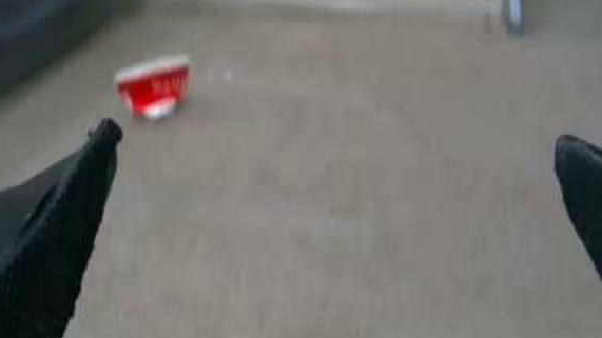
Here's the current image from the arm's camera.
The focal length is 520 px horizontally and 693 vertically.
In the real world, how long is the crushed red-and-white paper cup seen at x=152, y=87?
About 0.13 m
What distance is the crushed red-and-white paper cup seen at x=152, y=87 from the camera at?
About 1.08 m
